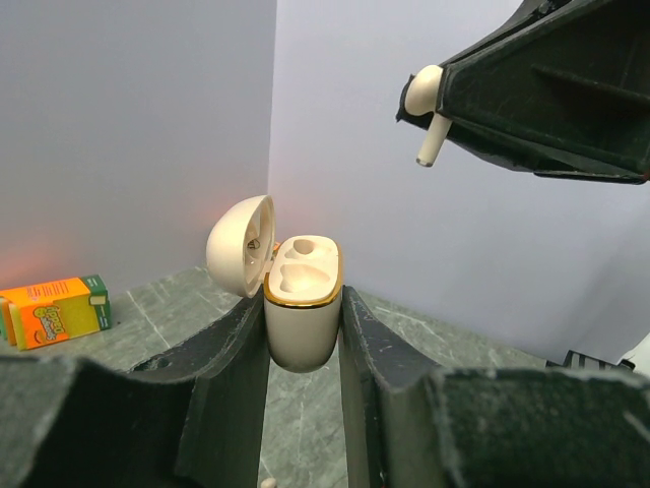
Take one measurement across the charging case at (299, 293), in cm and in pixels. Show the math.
Actual size ≈ 5.1 cm
Edge pixels: (234, 206), (335, 342)
Apparent size = √((335 - 234)² + (342 - 206)²) = 169 px
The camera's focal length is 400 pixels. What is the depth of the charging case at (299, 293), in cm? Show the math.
Depth = focal length × actual size / apparent size = 400 × 5.1 / 169 = 12.1 cm
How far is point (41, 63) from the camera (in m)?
0.550
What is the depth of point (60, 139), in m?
0.599
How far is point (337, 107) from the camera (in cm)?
82.5
